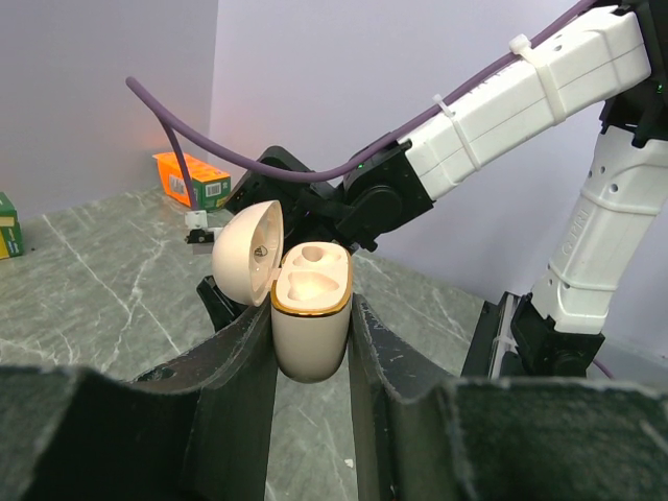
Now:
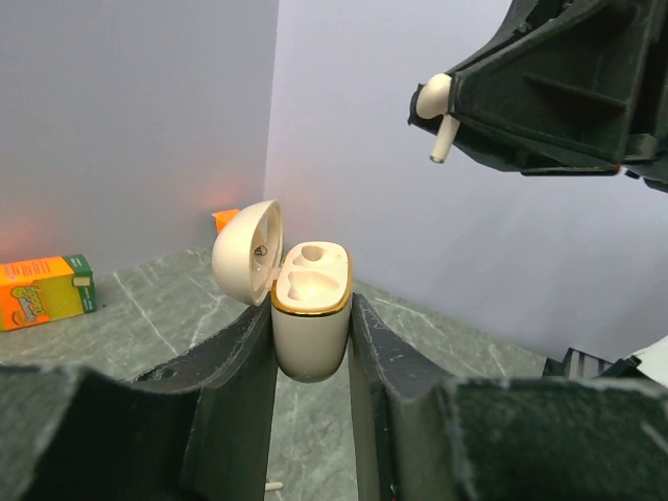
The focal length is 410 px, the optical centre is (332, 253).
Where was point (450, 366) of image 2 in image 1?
[397, 309]
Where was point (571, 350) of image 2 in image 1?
[506, 293]
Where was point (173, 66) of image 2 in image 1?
out of view
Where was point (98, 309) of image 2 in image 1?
[26, 253]
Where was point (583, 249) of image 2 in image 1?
[524, 198]
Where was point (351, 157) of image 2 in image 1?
[302, 98]
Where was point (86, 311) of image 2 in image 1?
[11, 254]
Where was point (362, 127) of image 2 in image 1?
[314, 67]
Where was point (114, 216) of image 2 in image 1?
[39, 152]
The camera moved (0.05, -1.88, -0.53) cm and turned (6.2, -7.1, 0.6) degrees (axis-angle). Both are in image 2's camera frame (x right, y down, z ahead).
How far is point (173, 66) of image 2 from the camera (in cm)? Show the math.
Same point in image 1: out of view, so can't triangulate
Estimated depth ≈ 69.7 cm
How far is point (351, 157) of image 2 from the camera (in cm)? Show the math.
Same point in image 1: (302, 98)
Lens distortion: small
With the camera's turn undone = (302, 98) rotated by (-6.2, 7.1, -0.6) degrees = (352, 147)
Parallax in y = 147 - 157 = -10 px
Pixels from centre = 147 - 253 = -106 px
Depth = (focal length * move down - pixels from centre * move ahead) / parallax = (410 * (-1.88) - (-106) * (-0.53)) / (-10) = (-770.8 - 56.18) / (-10) = -826.98 / (-10) = 82.7 cm
